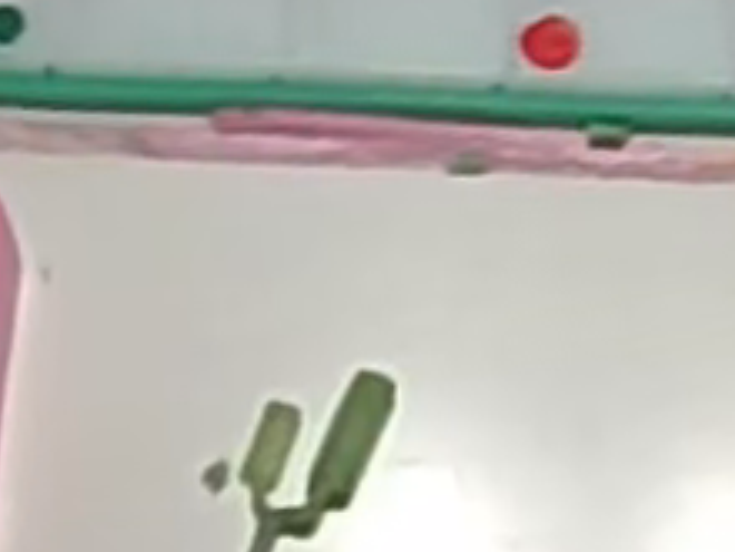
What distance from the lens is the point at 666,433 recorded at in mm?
352

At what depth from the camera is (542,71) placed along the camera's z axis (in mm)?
376

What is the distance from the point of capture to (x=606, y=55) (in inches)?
14.80

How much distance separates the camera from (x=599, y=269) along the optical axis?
1.199 ft

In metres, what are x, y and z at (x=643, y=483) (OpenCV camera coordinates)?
(0.044, 0.033, 0.349)

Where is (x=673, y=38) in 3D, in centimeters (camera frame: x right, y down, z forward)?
(5.2, -4.0, 37.6)

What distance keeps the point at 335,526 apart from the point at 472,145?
72 mm

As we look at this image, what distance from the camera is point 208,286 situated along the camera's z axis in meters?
0.364

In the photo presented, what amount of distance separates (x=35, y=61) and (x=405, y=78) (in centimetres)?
6.3

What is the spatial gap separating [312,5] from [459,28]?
0.026 metres

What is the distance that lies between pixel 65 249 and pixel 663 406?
0.334 ft

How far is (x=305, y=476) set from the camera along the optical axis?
35.0 cm

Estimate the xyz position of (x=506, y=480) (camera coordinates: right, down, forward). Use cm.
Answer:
(2.2, 3.2, 34.8)

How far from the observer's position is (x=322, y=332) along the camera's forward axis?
36.0cm

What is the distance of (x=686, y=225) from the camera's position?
14.54 inches

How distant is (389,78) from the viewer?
37.7 cm
